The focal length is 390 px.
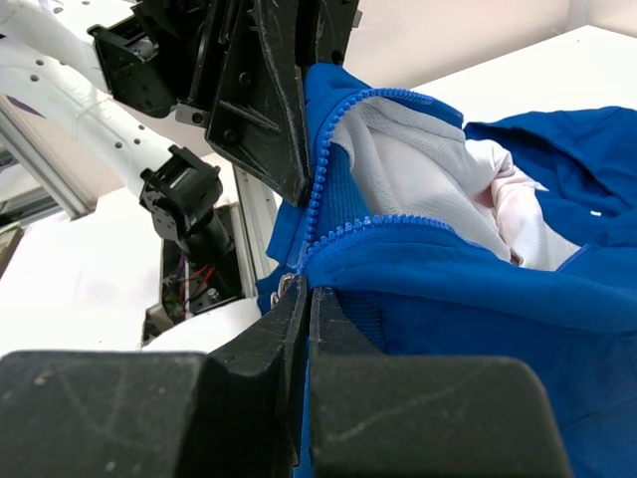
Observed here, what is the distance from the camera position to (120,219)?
26.66 inches

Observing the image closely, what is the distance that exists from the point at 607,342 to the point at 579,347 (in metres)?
0.017

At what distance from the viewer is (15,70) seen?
38.5 cm

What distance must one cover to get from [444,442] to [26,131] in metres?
0.819

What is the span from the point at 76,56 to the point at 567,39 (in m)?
0.844

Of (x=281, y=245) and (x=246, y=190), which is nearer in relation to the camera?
(x=281, y=245)

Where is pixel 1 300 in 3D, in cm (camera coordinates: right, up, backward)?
(-50.2, -9.9, -59.5)

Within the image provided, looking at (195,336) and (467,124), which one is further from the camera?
(467,124)

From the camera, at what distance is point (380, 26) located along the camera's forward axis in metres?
0.714

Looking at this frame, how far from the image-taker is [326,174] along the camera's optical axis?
0.165 m

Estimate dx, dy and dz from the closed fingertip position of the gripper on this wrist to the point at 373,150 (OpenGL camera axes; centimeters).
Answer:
(2.8, 5.9, -3.5)

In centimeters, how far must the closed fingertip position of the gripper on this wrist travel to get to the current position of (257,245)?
39.7

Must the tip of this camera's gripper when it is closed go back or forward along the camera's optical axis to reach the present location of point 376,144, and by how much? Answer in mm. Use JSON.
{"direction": "forward", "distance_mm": 42}

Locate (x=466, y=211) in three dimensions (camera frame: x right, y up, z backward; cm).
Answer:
(7.3, 1.3, -20.5)

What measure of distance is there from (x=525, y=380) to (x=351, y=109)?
165 millimetres

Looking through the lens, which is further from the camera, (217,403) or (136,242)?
(136,242)

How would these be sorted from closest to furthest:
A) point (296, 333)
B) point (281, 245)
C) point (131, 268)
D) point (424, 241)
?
point (296, 333) → point (424, 241) → point (281, 245) → point (131, 268)

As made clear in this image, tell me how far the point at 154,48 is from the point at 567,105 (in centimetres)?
61.8

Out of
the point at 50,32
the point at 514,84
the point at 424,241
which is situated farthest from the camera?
the point at 514,84

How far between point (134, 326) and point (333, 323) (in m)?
0.467

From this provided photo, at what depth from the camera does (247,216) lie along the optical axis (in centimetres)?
58.7

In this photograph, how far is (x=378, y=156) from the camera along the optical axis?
0.188m

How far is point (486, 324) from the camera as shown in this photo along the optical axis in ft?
0.515

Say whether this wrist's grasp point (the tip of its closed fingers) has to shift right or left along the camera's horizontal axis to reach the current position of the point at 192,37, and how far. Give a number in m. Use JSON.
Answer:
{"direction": "left", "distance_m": 0.066}

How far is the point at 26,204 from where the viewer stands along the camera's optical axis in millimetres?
809

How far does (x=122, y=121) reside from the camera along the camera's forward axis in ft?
1.387

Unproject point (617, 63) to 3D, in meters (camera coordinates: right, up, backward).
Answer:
(0.488, 0.291, -0.650)
